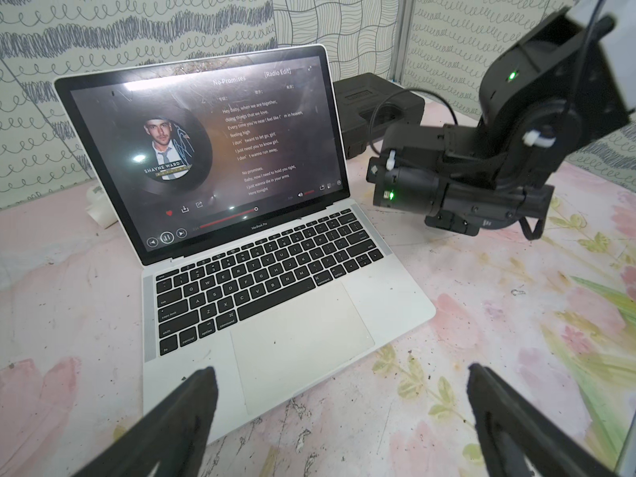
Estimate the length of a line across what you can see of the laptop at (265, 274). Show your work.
Physical size ≈ 36.0 cm
Endpoints: (206, 58), (298, 393)
Apparent size = √((298 - 206)² + (393 - 58)²) = 347 px
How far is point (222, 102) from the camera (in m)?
0.329
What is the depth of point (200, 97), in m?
0.318
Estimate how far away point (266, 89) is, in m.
0.345
